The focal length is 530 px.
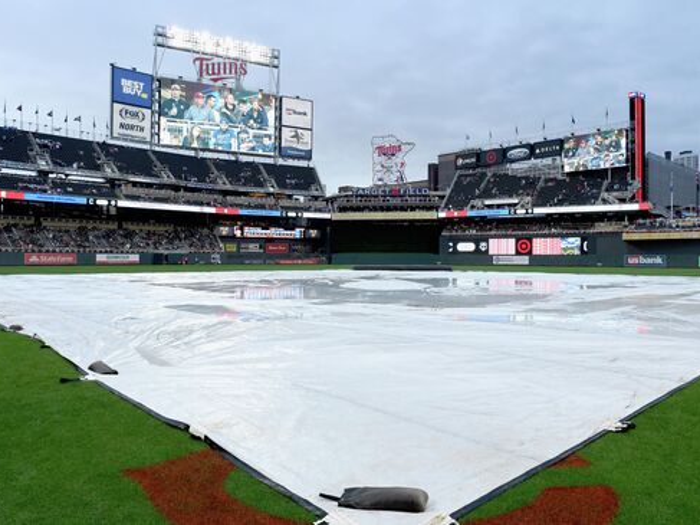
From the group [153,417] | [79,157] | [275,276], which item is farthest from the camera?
[79,157]

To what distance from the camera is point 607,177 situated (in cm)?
6529

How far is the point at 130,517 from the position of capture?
3191 mm

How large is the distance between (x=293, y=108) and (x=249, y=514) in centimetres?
7159

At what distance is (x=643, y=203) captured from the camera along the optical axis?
5734 cm

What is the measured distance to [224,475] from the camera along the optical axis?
3.81 metres

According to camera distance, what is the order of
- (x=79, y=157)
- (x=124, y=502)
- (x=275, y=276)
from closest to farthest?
(x=124, y=502), (x=275, y=276), (x=79, y=157)

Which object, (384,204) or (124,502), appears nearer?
(124,502)

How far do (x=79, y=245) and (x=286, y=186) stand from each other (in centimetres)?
2888

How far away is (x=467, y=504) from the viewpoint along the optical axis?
321 centimetres

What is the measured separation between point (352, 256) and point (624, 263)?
33.2 m

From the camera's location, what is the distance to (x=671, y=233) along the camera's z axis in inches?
2070

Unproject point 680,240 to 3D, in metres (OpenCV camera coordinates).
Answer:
(34.45, -2.26, 52.54)

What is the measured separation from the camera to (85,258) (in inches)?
2159

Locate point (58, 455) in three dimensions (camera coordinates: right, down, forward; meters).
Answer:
(-2.20, 1.46, 4.19)

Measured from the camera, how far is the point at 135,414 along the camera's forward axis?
17.3 feet

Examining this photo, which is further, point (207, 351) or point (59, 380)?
point (207, 351)

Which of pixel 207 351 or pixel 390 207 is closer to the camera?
pixel 207 351

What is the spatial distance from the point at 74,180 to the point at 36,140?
20.9 feet

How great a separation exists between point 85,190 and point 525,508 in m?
65.3

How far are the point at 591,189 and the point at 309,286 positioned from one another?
52.9 metres

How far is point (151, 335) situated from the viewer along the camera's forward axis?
32.9ft

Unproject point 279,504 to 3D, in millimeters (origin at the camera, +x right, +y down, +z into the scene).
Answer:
(-432, 1505, 3340)
